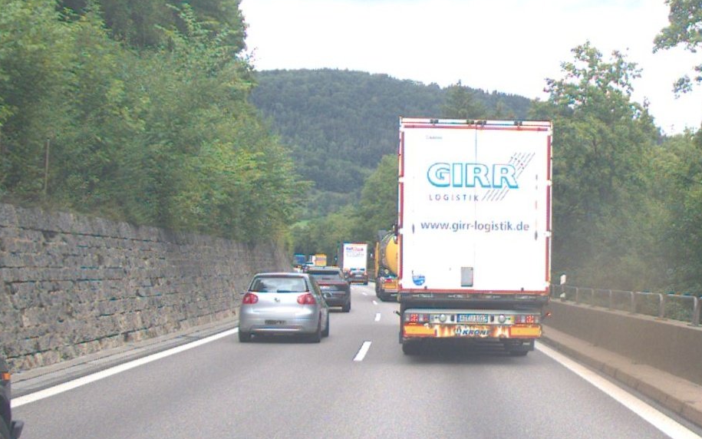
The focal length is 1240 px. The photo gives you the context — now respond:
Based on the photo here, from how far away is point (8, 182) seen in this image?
20.2 m

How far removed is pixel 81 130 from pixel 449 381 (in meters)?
10.3

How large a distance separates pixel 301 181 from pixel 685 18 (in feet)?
102

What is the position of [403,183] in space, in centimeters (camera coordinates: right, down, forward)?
(83, -53, 1962)

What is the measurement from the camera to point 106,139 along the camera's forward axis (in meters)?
25.7

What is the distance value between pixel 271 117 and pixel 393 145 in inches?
1213

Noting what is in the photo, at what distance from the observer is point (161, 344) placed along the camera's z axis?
83.9 ft

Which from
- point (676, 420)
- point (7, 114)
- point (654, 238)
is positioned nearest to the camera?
point (676, 420)

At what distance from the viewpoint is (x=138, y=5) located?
212 feet

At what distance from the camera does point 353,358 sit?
21.8 metres

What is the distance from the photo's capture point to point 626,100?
2158 inches

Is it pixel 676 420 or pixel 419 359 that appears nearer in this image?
pixel 676 420

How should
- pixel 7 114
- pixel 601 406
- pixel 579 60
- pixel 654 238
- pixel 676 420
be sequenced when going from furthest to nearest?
1. pixel 579 60
2. pixel 654 238
3. pixel 7 114
4. pixel 601 406
5. pixel 676 420

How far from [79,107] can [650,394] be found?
13.5 meters

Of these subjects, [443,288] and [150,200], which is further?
[150,200]

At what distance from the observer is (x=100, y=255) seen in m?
23.9

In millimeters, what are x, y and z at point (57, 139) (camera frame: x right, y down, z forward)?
(-5089, -1326, 22414)

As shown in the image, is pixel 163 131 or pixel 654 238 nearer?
pixel 163 131

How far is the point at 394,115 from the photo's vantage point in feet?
65.4

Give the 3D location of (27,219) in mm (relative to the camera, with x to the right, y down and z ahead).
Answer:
(-5011, 17, 19941)

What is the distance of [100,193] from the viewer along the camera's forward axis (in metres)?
25.3

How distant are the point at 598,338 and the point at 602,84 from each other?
101 feet

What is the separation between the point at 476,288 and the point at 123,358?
634 cm
